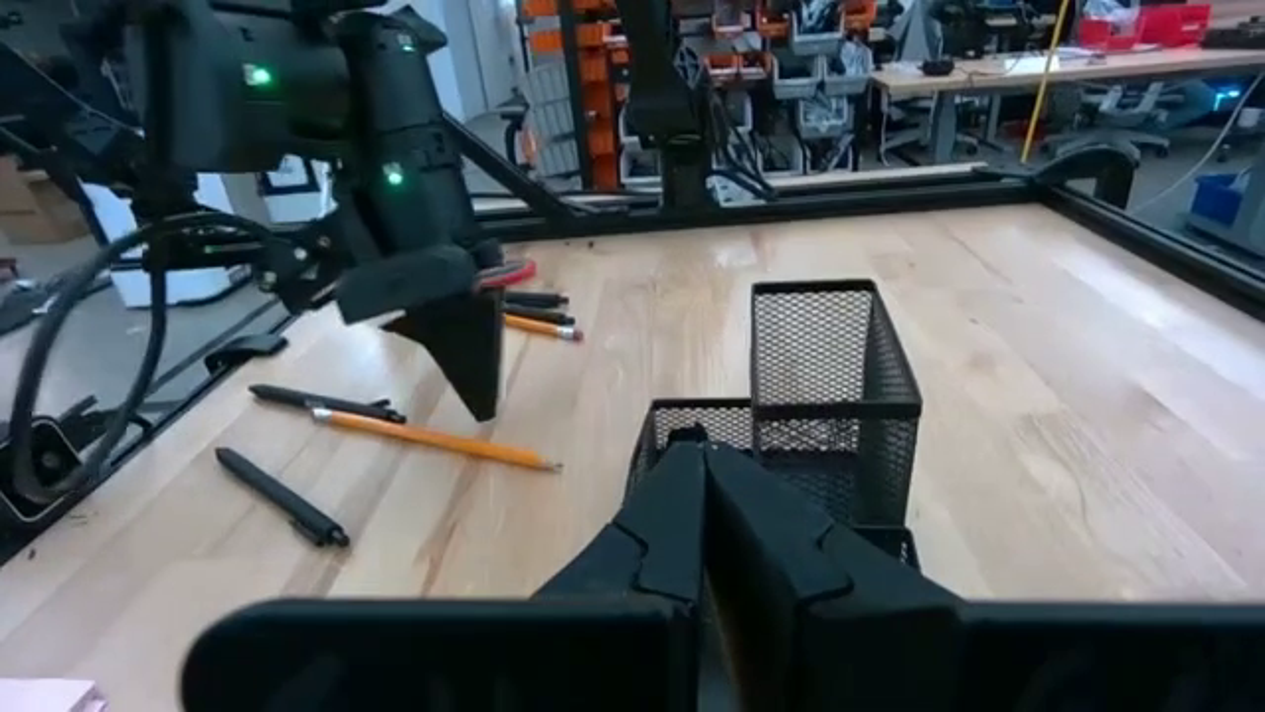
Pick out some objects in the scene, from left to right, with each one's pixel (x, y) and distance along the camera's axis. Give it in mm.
cardboard box: [32, 210], 3579 mm
black pen: [267, 392], 438 mm
black pen: [311, 521], 315 mm
orange pencil: [467, 445], 364 mm
black mesh pen holder: [773, 303], 285 mm
red box: [1094, 32], 2249 mm
blue bin: [1214, 198], 2537 mm

